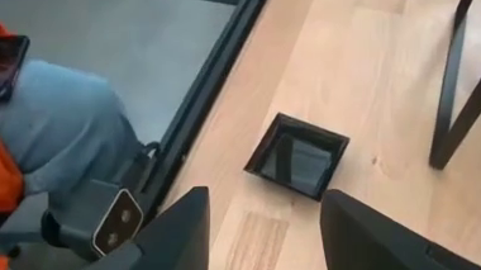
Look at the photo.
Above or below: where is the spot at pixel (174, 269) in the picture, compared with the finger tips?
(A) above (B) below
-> B
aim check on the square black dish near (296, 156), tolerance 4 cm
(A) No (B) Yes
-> A
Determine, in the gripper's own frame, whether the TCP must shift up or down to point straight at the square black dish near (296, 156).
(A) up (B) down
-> B
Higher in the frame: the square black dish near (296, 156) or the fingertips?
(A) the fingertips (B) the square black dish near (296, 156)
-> B
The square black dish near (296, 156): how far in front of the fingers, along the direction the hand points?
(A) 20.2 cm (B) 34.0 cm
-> A
